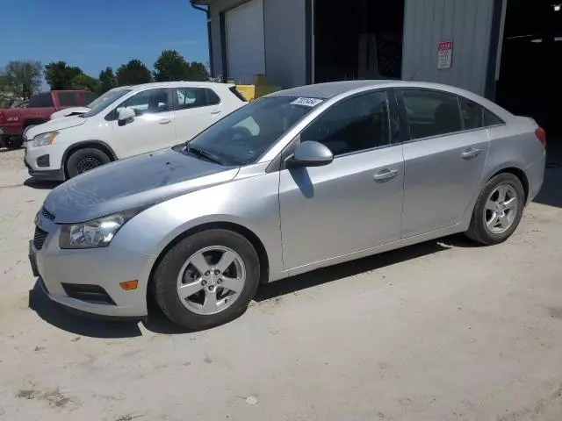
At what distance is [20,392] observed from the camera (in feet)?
8.87

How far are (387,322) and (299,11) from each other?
10606 millimetres

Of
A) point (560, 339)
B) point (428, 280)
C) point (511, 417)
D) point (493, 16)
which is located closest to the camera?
point (511, 417)

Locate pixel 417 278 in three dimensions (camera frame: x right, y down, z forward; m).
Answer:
(1.14, 0.57, 3.99)

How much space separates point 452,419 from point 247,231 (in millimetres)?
1676

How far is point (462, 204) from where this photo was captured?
13.9 feet

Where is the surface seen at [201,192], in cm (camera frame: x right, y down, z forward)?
(-52, -12, 313)

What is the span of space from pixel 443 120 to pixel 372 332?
2084 millimetres

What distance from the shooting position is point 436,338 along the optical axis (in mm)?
3109

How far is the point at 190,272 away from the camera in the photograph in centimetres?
316

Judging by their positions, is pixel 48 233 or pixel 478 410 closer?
pixel 478 410

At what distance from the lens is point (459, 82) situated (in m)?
8.23

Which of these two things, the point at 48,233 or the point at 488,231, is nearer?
the point at 48,233

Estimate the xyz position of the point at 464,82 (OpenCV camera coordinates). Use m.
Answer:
(3.12, -2.19, 8.15)

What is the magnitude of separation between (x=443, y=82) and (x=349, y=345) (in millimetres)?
6870

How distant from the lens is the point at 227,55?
701 inches

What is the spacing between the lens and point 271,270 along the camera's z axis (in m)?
3.45

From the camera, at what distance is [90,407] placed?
2.57m

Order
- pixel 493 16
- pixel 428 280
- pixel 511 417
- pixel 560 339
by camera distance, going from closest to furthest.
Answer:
pixel 511 417 < pixel 560 339 < pixel 428 280 < pixel 493 16

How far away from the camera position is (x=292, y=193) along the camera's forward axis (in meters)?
3.38

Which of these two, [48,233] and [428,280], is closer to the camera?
[48,233]

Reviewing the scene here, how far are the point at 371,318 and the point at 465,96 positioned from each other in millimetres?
2325

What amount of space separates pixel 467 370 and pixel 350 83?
2.46m
